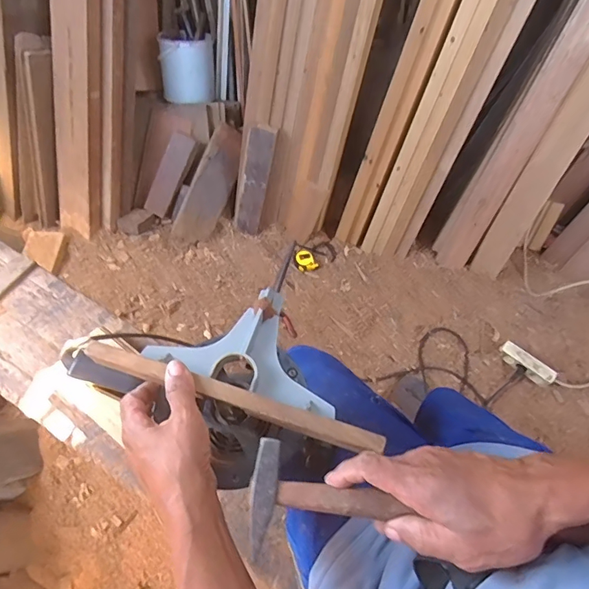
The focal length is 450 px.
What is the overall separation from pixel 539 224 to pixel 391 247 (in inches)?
20.66

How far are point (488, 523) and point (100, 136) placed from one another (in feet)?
4.344

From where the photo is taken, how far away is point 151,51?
4.684 feet

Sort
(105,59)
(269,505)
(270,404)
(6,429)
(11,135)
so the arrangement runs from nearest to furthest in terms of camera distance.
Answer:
(269,505) → (270,404) → (6,429) → (105,59) → (11,135)

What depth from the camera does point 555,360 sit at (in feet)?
4.487

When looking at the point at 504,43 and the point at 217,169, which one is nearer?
the point at 504,43

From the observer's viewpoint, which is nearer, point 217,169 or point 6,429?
point 6,429

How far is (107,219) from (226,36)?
2.241ft

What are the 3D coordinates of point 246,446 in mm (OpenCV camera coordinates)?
(-47, 149, 442)

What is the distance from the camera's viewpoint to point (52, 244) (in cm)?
137.5

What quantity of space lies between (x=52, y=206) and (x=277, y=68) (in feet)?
2.691

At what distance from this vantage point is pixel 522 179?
130.5 cm

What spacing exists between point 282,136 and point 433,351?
2.535 ft

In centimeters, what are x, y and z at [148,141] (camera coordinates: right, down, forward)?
(-46.5, -48.8, 143.5)

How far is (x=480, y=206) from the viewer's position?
1358 mm

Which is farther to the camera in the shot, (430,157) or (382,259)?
(382,259)

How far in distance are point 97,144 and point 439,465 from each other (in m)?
1.291

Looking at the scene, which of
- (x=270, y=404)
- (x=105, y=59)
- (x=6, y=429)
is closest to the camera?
(x=270, y=404)

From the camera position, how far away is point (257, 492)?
35.9 cm

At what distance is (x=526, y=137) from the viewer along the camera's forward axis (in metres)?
1.205

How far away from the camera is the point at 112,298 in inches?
52.60

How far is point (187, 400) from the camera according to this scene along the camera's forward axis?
1.327ft

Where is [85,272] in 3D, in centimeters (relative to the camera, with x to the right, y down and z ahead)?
(-63.4, -6.8, 136.3)
